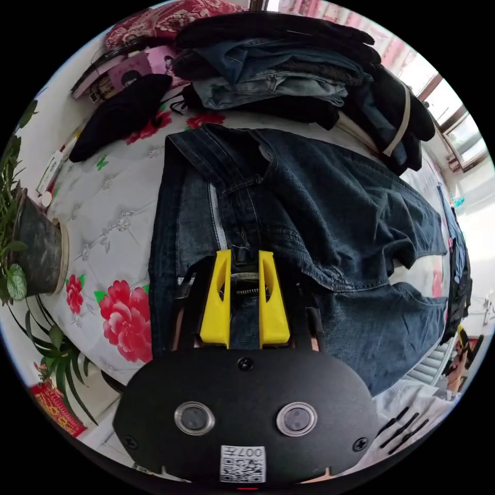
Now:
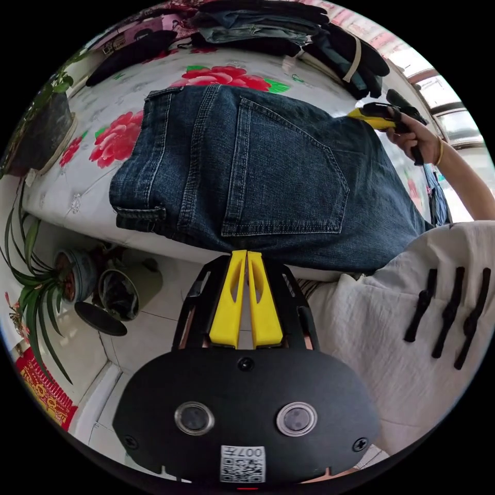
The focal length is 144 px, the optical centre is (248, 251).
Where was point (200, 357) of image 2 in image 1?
on the gripper
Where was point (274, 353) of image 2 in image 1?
on the gripper
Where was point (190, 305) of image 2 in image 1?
on the gripper
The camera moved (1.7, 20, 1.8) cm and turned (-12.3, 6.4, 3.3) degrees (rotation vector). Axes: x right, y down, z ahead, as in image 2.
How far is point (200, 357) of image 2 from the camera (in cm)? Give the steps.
In image 1: it moves with the camera, so can't triangulate
Depth ~ 4.7 cm
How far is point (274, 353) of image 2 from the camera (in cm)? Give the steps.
In image 1: it moves with the camera, so can't triangulate
Depth ~ 4.9 cm
